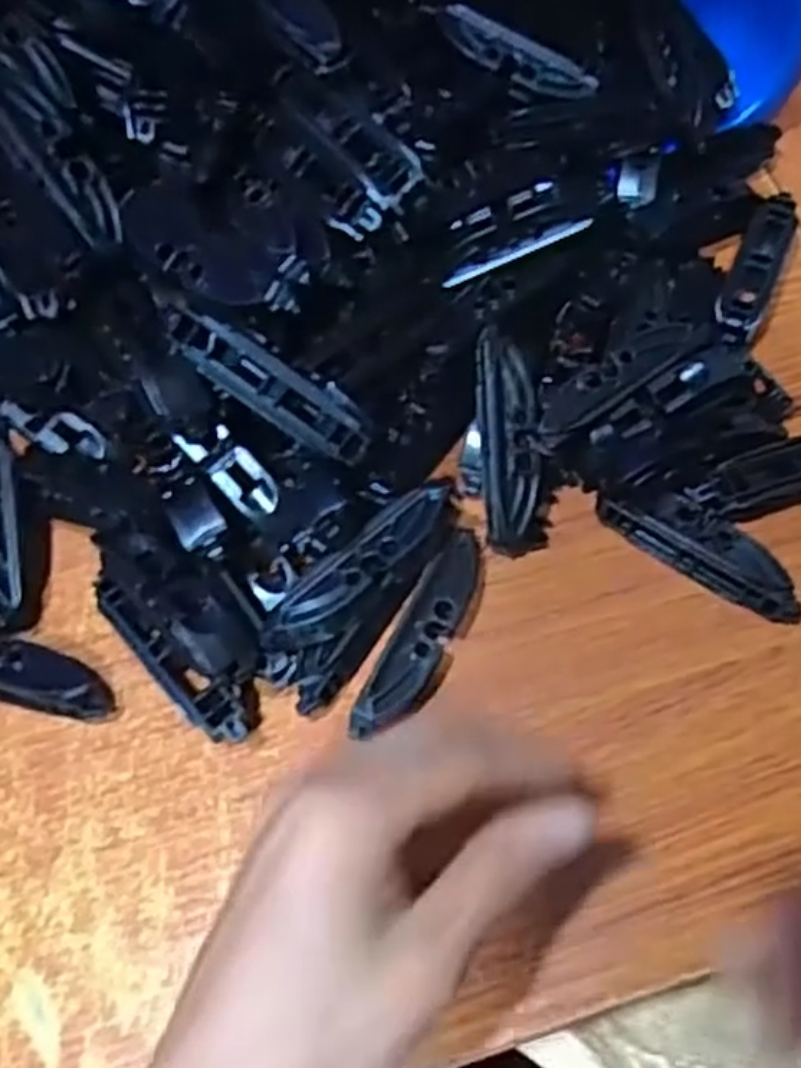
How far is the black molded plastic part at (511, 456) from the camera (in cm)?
36.4
